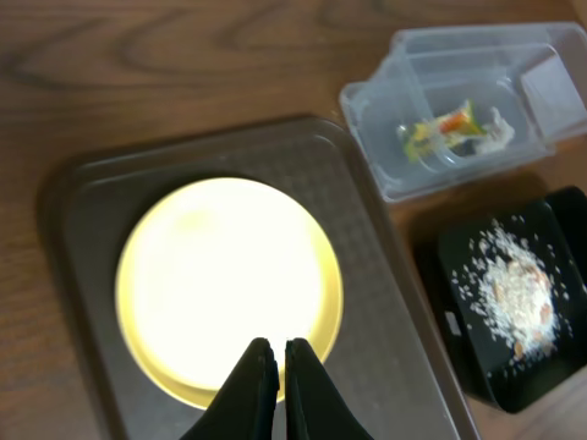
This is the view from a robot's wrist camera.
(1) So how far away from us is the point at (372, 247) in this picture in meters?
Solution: 0.407
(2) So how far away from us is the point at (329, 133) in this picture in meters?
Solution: 0.416
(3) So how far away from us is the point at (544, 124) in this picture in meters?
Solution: 0.546
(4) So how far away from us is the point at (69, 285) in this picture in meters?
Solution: 0.286
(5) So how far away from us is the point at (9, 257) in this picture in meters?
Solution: 0.276
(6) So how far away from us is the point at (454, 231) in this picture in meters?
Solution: 0.459
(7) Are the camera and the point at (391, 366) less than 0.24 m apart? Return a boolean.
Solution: False
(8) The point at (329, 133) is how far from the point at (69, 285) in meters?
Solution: 0.279
